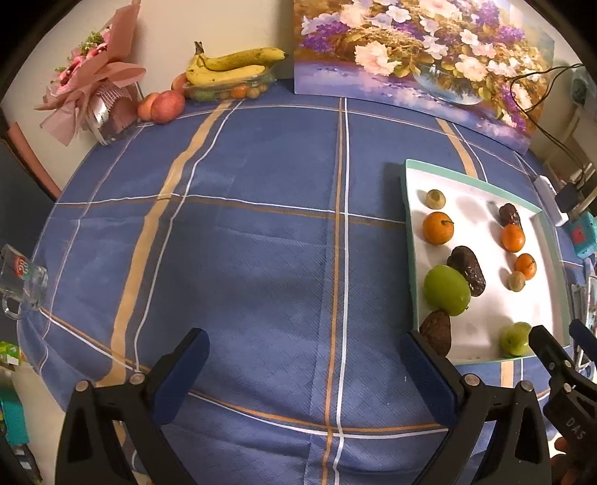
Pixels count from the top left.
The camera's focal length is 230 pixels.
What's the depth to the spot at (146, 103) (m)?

0.310 meters.

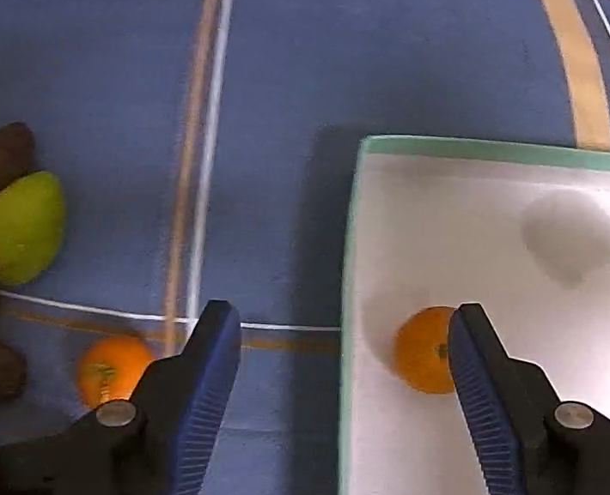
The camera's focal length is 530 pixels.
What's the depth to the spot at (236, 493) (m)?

0.199 meters.

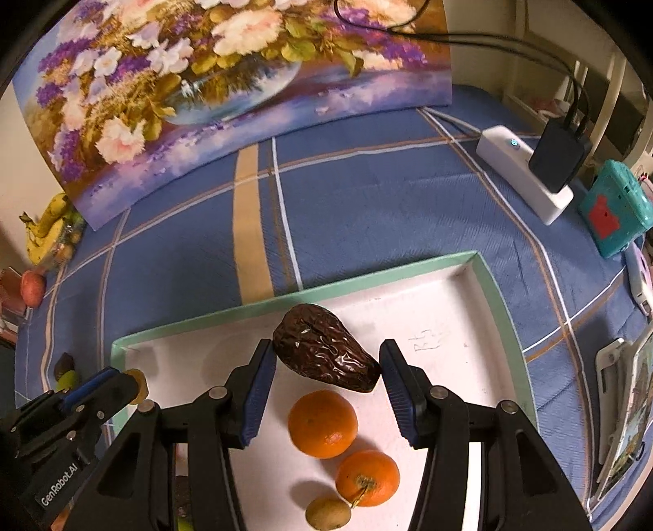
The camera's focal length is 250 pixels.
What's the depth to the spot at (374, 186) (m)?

0.201 meters.

